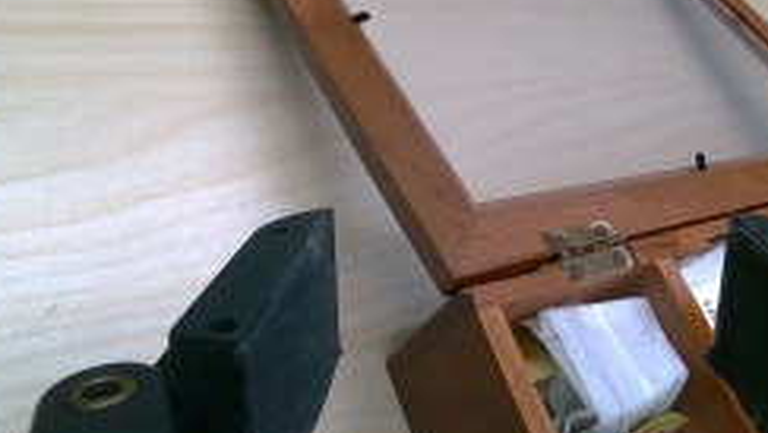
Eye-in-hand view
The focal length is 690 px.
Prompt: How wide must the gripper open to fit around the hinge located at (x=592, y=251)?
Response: Around 15 mm.

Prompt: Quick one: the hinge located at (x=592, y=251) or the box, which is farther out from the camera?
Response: The box.

